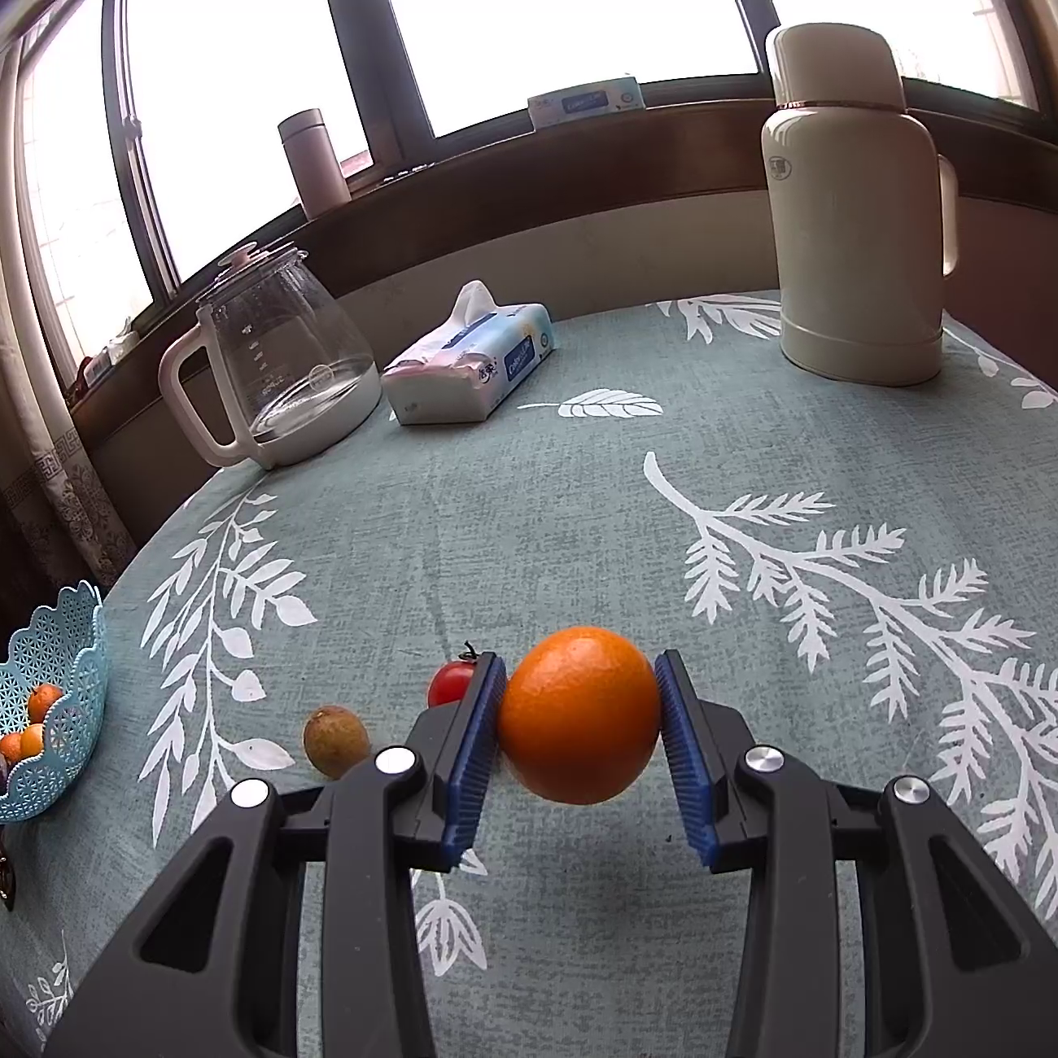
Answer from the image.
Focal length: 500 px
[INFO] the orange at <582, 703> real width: 35 mm
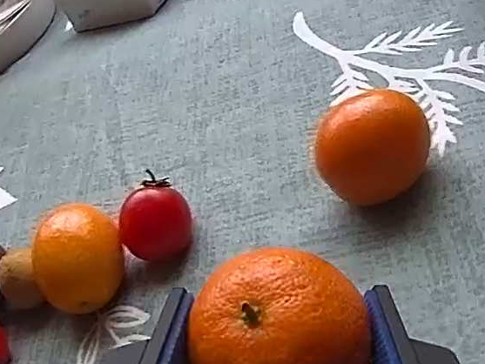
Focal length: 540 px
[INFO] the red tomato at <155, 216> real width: 30 mm
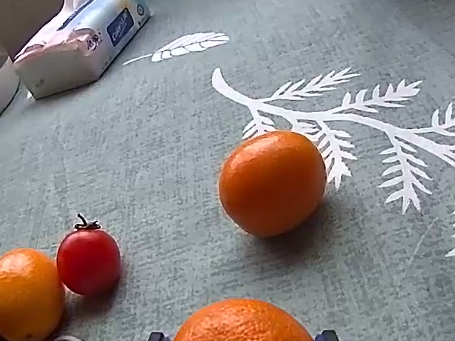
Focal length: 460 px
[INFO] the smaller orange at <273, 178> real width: 41 mm
